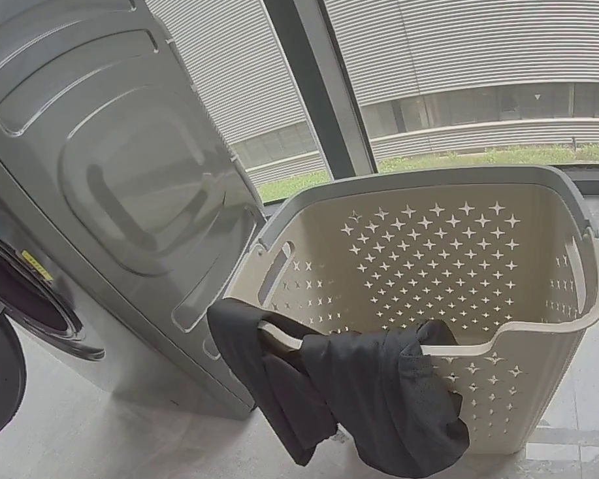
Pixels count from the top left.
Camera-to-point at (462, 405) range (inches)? The point at (462, 405) has a depth from the camera of 12.2 inches.
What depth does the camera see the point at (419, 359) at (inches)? The camera depth at the point at (419, 359) is 9.3 inches.
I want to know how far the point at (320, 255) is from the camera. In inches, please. The point at (320, 255) appears at a camera distance of 21.4 inches.
